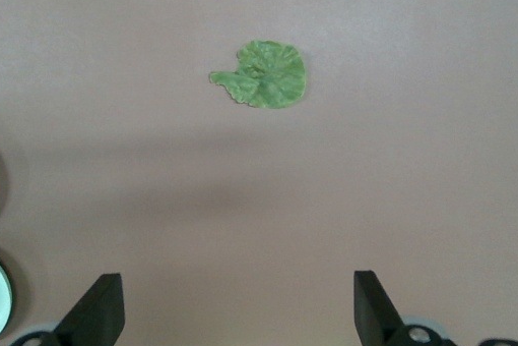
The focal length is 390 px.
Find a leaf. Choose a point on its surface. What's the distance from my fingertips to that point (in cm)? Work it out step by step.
Where the fingertips would meet: pixel (239, 277), depth ≈ 16.4 cm
Leaf: pixel (268, 80), depth ≈ 60.6 cm
Ahead = object depth - fingertip depth = 60.6 - 16.4 = 44.2 cm
Right of the fingertips ≈ 1.6 cm
Down from the fingertips ≈ -14.1 cm
Straight-line distance = √(ahead² + right² + down²) = √(44.2² + 1.6² + (-14.1)²) = 46.4 cm
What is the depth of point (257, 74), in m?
0.605
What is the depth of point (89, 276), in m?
0.667
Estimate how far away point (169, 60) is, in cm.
60.6
